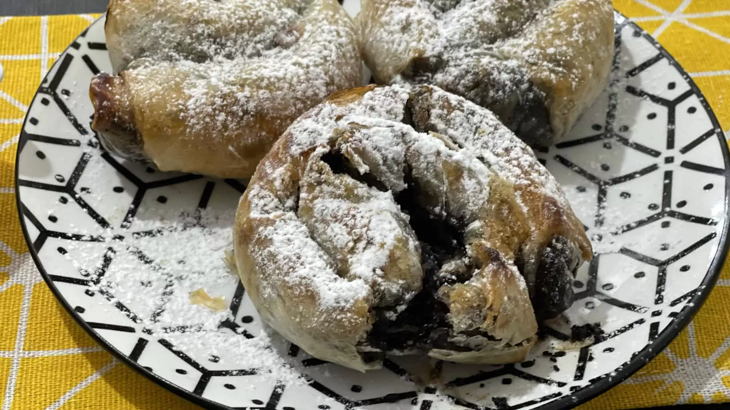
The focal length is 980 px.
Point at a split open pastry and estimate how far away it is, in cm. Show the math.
Position in the image: (407, 231)
Endpoints: (237, 214), (591, 254)
Size in pixels = √((591 − 237)² + (254 − 214)²) = 356 px
Real size ≈ 10.0 cm
Distance = focal length × real size / size in pixels = 980 × 10.0 / 356 = 27.5 cm
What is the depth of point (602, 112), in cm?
35.5
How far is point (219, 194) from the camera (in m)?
0.334
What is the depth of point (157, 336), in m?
0.291
